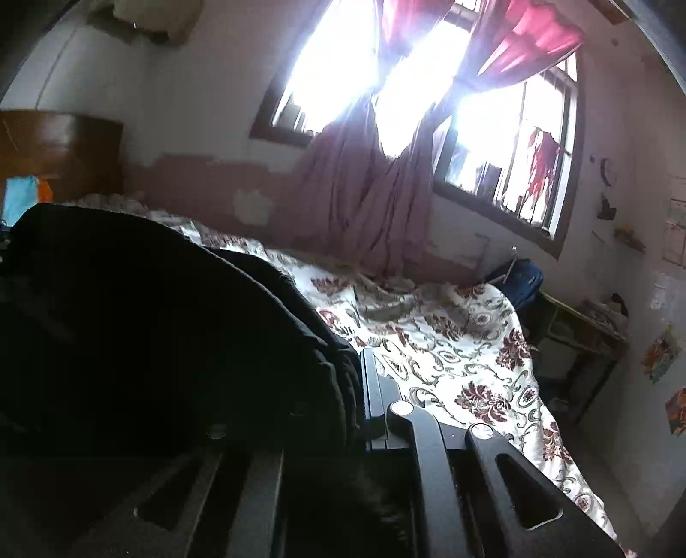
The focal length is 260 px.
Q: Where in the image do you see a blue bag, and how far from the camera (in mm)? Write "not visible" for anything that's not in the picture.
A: column 521, row 279, 1028 mm
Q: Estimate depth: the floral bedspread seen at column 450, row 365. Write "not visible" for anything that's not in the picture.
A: Around 705 mm.
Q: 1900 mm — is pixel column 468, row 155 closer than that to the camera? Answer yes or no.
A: Yes.
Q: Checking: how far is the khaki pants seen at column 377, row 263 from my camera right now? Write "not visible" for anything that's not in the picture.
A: not visible
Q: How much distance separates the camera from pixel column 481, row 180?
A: Around 1129 mm.
